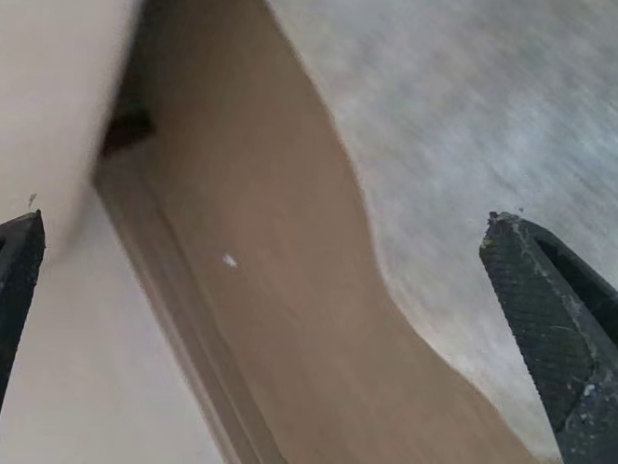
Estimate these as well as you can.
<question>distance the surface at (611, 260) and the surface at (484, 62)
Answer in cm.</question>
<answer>13.5</answer>
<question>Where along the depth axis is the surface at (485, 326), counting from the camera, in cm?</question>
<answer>42.3</answer>
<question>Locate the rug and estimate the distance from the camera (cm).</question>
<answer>(551, 107), 34.7 cm</answer>
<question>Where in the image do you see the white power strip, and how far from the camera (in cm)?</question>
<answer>no white power strip in view</answer>
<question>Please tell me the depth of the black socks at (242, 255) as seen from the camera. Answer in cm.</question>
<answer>black socks not found</answer>
